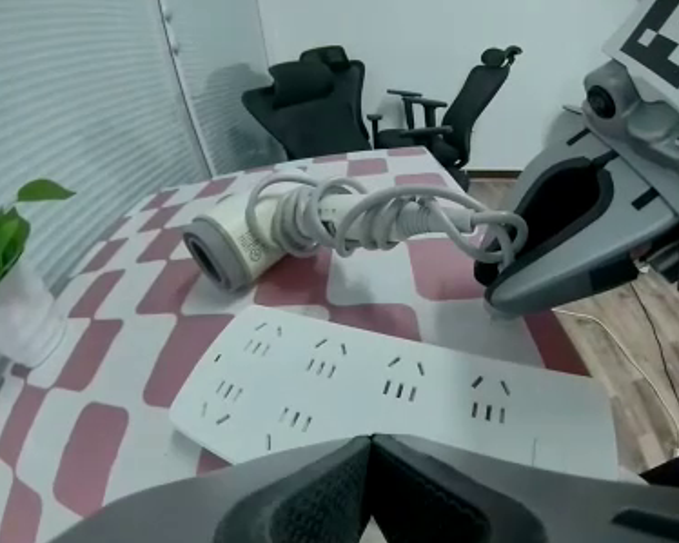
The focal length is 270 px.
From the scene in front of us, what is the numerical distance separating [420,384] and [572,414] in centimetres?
7.6

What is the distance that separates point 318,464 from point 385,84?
7.363ft

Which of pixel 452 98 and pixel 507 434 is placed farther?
pixel 452 98

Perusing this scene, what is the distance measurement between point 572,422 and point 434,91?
7.505 feet

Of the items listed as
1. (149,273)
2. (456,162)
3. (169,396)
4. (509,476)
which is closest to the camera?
(509,476)

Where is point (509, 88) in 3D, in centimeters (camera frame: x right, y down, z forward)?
(125.9, -146.0, 170.8)

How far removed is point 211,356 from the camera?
0.152m

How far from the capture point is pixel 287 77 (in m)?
1.042

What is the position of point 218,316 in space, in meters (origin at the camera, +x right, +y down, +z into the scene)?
(-0.103, 0.037, 0.223)

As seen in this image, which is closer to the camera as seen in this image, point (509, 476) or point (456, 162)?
point (509, 476)

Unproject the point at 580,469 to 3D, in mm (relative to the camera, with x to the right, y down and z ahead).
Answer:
(99, 81, 71)

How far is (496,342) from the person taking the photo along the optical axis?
162 mm

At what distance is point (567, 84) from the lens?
159.9cm

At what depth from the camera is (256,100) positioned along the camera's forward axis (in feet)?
3.306

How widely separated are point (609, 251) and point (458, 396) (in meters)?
0.096

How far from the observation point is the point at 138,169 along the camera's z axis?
587 millimetres

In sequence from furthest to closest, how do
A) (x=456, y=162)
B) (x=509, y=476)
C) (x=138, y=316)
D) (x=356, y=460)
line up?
(x=456, y=162) → (x=138, y=316) → (x=356, y=460) → (x=509, y=476)

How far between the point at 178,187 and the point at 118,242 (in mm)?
198

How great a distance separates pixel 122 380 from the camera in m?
0.186

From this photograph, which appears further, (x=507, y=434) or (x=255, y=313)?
(x=255, y=313)

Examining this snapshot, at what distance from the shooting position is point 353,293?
0.717 feet

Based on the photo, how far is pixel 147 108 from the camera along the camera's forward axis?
607 mm

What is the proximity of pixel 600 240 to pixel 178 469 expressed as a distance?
0.836ft
